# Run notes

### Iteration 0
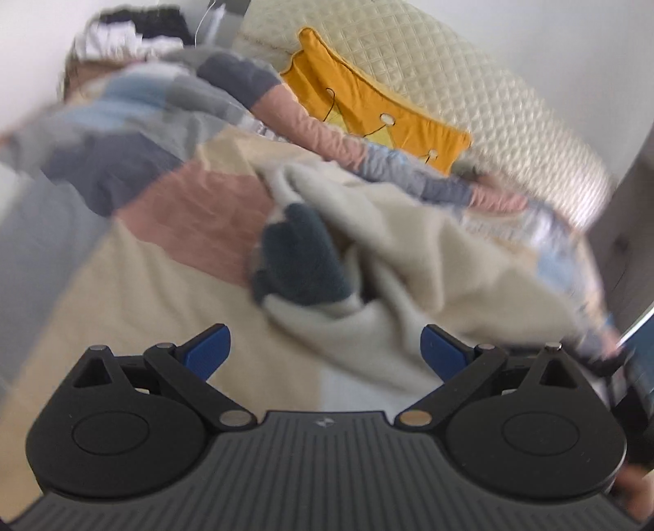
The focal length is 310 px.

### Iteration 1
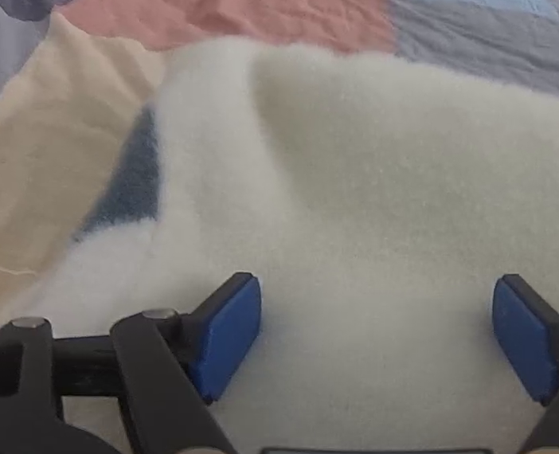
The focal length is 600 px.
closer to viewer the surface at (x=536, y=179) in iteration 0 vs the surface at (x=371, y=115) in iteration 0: The surface at (x=371, y=115) in iteration 0
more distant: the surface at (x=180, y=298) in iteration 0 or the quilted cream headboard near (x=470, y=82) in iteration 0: The quilted cream headboard near (x=470, y=82) in iteration 0
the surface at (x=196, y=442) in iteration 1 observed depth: 7 cm
